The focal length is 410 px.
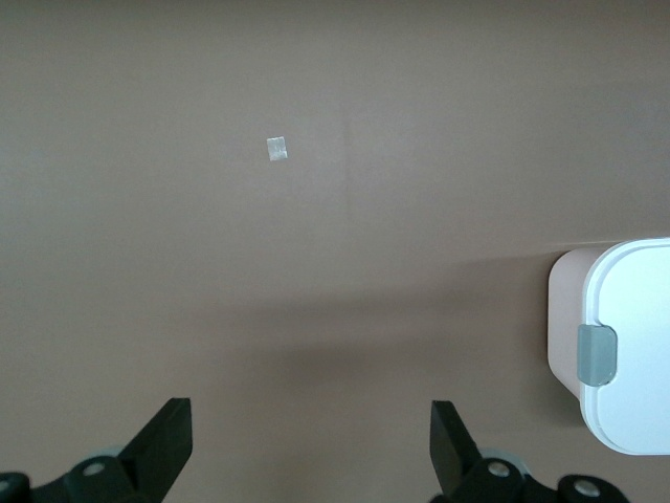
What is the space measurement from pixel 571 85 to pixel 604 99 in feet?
0.161

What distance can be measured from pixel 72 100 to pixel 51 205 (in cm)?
14.8

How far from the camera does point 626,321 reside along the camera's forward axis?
1.380 feet

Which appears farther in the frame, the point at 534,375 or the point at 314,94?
the point at 534,375

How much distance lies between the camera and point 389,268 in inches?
22.33

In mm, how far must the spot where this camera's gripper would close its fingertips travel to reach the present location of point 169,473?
56

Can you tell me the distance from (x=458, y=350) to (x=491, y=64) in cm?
39.3

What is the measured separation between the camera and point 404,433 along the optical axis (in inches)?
23.40

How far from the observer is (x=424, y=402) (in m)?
0.589

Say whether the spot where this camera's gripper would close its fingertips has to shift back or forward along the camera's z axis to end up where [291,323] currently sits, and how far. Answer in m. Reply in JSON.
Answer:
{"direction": "forward", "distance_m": 0.413}

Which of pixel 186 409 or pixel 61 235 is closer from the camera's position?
pixel 186 409

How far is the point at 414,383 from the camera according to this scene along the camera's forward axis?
1.921ft

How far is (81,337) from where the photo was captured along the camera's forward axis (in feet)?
1.909

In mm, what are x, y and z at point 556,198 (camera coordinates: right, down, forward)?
(300, -79, 554)

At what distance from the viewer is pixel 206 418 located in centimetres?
59.4

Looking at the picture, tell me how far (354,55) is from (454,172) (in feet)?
0.675

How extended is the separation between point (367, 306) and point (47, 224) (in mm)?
464

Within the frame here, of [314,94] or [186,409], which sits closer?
[186,409]

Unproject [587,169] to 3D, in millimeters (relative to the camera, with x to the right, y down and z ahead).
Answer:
(341, -119, 549)

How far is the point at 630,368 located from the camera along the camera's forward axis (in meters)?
0.426

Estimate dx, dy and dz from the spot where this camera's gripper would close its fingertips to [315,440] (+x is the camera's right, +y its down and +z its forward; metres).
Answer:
(-0.023, 0.210, 0.433)

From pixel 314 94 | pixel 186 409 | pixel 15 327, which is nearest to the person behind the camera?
pixel 186 409

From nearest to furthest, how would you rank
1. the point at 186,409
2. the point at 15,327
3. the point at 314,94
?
the point at 186,409 → the point at 314,94 → the point at 15,327

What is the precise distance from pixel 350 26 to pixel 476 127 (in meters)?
0.214

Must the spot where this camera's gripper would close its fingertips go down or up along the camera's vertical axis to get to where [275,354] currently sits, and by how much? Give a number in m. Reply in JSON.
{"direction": "down", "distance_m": 0.079}

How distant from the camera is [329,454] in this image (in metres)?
0.599

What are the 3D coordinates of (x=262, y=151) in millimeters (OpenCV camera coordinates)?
(-103, -142, 550)
